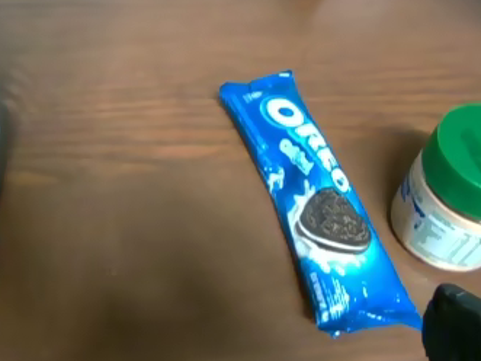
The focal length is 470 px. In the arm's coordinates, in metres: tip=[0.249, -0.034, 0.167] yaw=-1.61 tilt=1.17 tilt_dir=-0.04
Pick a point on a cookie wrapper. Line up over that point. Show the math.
Cookie wrapper: at (356, 293)
Where the gripper would land: below the picture
Error right in the picture ≈ 0.090 m
Error up in the picture ≈ 0.069 m
Picture right, in the arm's axes = (cos(yaw), sin(yaw)) = (cos(-1.61), sin(-1.61)) = (-0.039, -0.999)
Picture up, in the arm's axes = (-sin(yaw), cos(yaw)) = (0.999, -0.039)
Move = error right · picture right + error up · picture up = 0.090 · (-0.039, -0.999) + 0.069 · (0.999, -0.039) = (0.065, -0.093) m
Target = tip + move = (0.249, -0.034) + (0.065, -0.093) = (0.314, -0.127) m
Length of the move = √(0.065² + (-0.093)²) = 0.113 m
Lined up to begin with (within 0.02 m)? 0.113 ≥ 0.02, so no
